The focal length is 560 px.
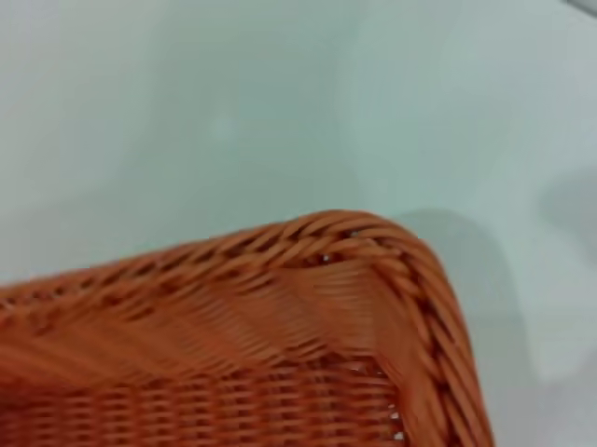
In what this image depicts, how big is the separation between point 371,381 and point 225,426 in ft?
0.26

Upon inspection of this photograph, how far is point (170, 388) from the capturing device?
0.30 m

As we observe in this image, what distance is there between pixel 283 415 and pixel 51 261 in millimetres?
153

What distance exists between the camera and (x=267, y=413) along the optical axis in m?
0.29

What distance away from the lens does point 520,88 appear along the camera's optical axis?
30.0cm

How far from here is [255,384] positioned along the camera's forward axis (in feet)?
0.97

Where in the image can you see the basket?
(354, 280)

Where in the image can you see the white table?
(187, 112)

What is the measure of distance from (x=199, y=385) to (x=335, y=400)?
0.07 meters

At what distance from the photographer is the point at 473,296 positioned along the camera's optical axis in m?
0.28

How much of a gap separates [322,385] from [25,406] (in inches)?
6.43

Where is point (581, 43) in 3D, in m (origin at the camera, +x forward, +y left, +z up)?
(0.297, -0.144, 0.095)

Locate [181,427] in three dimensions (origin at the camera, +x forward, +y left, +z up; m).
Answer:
(0.297, 0.064, -0.106)

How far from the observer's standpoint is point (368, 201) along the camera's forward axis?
0.973ft

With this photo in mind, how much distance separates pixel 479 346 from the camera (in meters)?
0.28

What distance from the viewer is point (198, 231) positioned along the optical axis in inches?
12.16
